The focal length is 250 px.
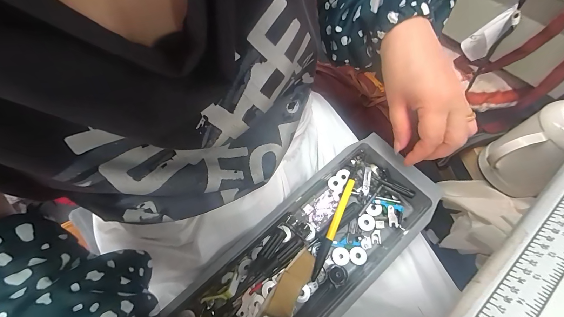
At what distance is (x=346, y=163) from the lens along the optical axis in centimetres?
34.1

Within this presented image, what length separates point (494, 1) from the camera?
457mm

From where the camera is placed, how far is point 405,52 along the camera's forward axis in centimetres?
23.8

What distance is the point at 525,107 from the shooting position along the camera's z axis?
1.688ft

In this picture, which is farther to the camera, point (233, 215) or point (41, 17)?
point (233, 215)

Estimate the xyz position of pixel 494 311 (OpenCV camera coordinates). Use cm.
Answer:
(15.4, 11.0, 17.7)

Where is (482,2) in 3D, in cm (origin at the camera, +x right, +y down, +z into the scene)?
(38.9, -30.3, 47.7)

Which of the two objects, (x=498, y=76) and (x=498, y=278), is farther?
(x=498, y=76)

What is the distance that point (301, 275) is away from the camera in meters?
0.29

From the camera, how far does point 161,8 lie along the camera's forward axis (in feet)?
0.50

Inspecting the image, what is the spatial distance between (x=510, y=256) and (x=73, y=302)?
1.109ft

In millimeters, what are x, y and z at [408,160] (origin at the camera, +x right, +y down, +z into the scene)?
(140, 3, 271)

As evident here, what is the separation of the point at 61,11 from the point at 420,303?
14.95 inches

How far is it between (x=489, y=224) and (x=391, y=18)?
49.8 cm

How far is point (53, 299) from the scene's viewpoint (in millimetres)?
173

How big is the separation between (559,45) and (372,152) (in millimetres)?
414

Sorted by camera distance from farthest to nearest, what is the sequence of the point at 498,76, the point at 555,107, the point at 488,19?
the point at 498,76, the point at 488,19, the point at 555,107

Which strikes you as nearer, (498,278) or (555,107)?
(498,278)

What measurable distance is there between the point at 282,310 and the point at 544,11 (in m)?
0.60

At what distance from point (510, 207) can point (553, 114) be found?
0.19 m

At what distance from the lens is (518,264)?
196 millimetres

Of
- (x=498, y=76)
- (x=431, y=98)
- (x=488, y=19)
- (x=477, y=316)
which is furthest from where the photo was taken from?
(x=498, y=76)

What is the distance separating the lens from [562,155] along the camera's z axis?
0.41 metres
